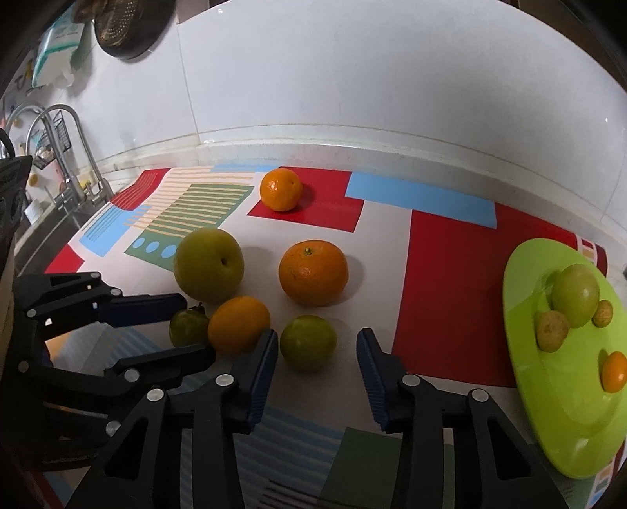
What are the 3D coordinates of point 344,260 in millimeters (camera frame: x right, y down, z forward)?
(16, -5, 140)

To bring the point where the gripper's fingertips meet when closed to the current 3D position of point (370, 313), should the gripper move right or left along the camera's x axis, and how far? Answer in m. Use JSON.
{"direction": "right", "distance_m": 0.032}

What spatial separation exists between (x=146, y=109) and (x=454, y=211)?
0.477m

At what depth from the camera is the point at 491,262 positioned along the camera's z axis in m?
0.162

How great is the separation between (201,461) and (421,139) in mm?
282

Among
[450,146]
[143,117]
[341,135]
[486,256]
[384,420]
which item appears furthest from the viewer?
[143,117]

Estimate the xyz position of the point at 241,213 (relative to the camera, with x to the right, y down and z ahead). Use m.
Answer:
(-0.075, -0.055, 0.228)

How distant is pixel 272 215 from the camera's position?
0.221 meters

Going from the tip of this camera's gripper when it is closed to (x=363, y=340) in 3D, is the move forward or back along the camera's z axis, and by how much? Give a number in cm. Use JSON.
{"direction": "back", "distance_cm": 2.5}

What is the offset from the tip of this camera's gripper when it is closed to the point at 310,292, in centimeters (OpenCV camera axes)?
(-0.5, -2.4, 0.7)

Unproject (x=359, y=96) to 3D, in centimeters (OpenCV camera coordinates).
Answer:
(4.3, -17.5, 19.6)

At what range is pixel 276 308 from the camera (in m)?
0.153

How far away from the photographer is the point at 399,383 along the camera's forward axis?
74 millimetres

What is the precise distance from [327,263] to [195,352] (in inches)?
3.36

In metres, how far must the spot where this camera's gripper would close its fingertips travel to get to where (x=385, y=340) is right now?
0.040

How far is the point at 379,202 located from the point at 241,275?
0.479 ft

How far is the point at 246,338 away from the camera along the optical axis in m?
0.114

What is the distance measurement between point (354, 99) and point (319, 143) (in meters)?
0.063

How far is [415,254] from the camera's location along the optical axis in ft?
0.577

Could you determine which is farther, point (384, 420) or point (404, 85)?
point (404, 85)

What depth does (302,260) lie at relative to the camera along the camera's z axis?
13.7 cm

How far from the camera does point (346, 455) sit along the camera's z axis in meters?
0.091

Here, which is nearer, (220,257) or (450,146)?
(220,257)

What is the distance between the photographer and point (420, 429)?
0.053 m

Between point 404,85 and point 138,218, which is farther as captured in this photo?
point 138,218

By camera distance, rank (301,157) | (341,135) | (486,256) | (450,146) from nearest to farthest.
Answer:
(486,256) → (450,146) → (341,135) → (301,157)

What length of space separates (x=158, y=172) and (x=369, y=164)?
0.339 metres
